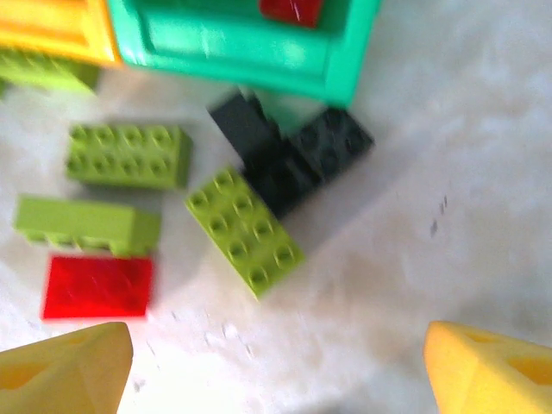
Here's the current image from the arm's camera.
Operator: In the real world, how long is the lime brick at pixel x=233, y=216? Round it. Tell me briefly.
Robot: Best guess, 2 in.
Operator: From the camera, how far is the lime brick at pixel x=233, y=216? Round it. Tell me briefly.
Robot: Close to 7 in.
Operator: How far off is the teal bin at pixel x=219, y=39 from whoever took this picture? Round it. Answer in a sentence.
Robot: That's 6 in.
Operator: Is the lime brick at pixel x=233, y=216's width bigger than 0.56 in?
Robot: Yes
